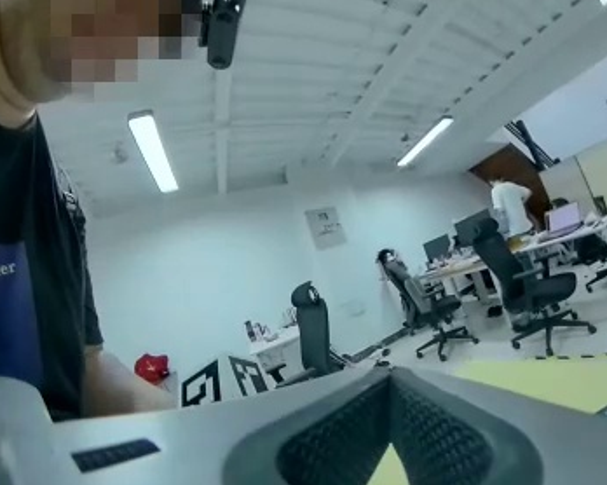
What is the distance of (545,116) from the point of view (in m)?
4.42

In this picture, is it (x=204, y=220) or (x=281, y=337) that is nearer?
(x=281, y=337)

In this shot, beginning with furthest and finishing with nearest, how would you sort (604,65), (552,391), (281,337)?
(604,65)
(281,337)
(552,391)

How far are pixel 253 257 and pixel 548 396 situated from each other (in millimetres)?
3329

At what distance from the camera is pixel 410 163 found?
437.7 cm

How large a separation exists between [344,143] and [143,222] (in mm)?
2674

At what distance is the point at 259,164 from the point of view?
3.60 meters

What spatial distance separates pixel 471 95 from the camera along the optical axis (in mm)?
2724

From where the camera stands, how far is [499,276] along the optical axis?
5.115 feet

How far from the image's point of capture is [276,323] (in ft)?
10.65

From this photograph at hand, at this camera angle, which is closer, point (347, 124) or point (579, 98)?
point (347, 124)

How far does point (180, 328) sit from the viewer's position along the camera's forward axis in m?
3.01

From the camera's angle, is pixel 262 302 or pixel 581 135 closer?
pixel 262 302

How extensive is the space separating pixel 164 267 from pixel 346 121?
2.76 metres

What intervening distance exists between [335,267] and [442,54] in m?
2.82

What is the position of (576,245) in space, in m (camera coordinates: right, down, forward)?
(2.605, 0.023, 1.661)

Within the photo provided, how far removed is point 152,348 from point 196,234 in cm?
140.3

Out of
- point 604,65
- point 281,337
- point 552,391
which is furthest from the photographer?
point 604,65

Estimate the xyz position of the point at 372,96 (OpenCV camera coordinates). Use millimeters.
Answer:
(634, -1512, 2448)

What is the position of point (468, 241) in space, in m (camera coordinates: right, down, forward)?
(2.023, -0.013, 2.825)

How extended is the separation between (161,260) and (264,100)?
2154 millimetres

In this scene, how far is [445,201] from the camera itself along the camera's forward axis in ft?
14.31

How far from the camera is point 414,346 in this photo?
277.9 centimetres
